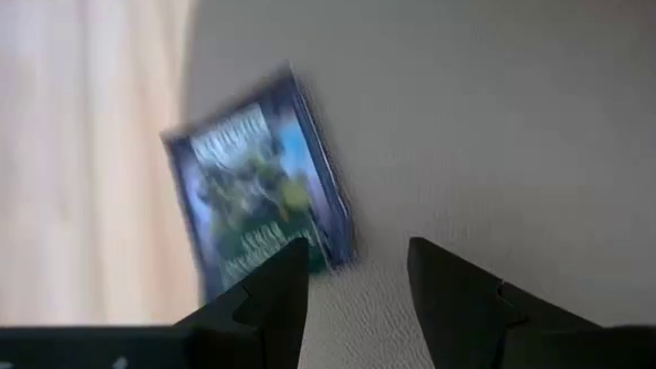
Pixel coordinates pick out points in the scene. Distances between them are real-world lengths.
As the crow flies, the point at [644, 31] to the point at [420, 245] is 3.6 inches.
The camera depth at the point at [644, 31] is 4.2 inches.
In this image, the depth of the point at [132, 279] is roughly 6.3 inches.
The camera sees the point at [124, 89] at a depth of 7.2 inches.
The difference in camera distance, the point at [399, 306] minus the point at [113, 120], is -2.5 inches.
